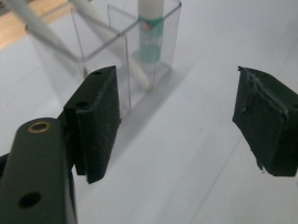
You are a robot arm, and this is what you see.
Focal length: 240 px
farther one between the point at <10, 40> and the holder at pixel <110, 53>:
the point at <10, 40>
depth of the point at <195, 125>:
0.25 m
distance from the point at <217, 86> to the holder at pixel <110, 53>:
0.15 m
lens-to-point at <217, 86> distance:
0.28 m
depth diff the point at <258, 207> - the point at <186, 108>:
-0.06 m
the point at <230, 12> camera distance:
0.38 m
